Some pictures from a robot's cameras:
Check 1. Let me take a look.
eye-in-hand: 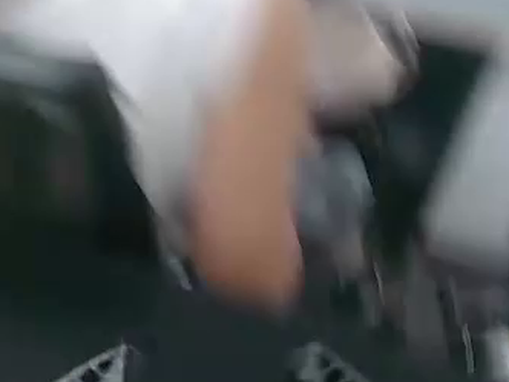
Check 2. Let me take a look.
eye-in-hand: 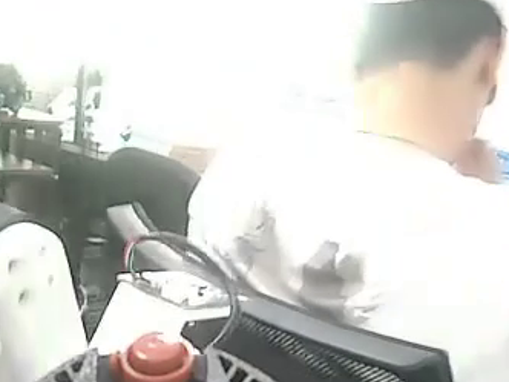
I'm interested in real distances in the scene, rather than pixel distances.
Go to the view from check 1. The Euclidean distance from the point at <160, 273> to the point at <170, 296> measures 2.3 cm.
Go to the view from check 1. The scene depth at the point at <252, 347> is 43.9 cm.
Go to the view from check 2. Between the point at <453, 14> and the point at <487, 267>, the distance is 25.4 cm.
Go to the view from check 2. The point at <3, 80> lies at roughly 292.3 cm from the camera.
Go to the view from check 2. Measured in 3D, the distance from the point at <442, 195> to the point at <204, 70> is 252.6 cm.
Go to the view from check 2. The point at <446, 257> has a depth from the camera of 58.9 cm.
